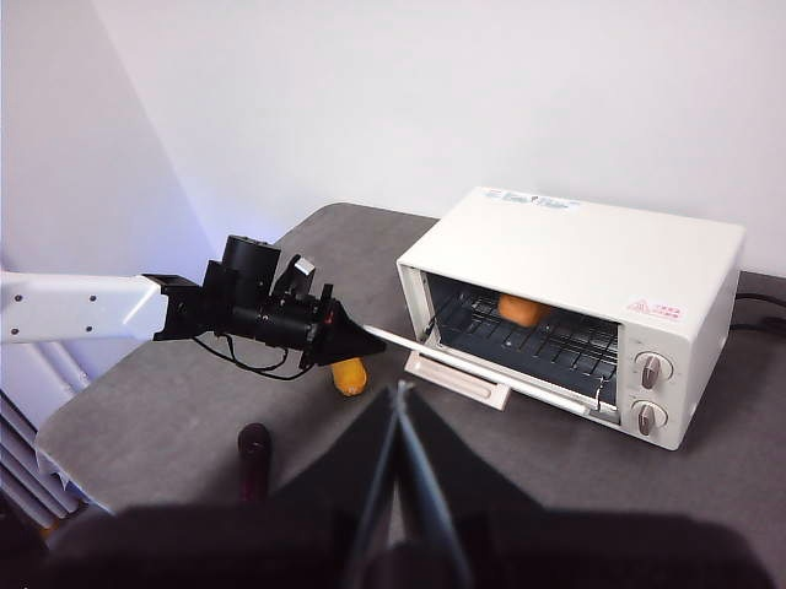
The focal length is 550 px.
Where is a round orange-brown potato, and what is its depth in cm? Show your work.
Location: (526, 308)
Edge pixels: (498, 305), (540, 317)
Apparent span = sqrt((540 - 498)^2 + (317 - 305)^2) = 44 px
Actual span: about 5.3 cm
Depth = focal length * actual span / apparent span = 550 * 5.3 / 44 = 66.2 cm
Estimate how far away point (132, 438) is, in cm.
84.0
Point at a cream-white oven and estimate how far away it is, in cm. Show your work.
Location: (579, 241)
Edge pixels: (544, 401), (580, 201)
Apparent span = sqrt((580 - 544)^2 + (401 - 201)^2) = 203 px
Actual span: about 26.8 cm
Depth = focal length * actual span / apparent span = 550 * 26.8 / 203 = 72.6 cm
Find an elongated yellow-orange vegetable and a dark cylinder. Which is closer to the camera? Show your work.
Elongated yellow-orange vegetable: pixel (349, 377), depth: about 81.0 cm
Dark cylinder: pixel (254, 448), depth: about 73.4 cm
Depths: 73.4 < 81.0
Closer to the camera: dark cylinder
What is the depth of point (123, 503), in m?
0.750
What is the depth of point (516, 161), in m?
0.996
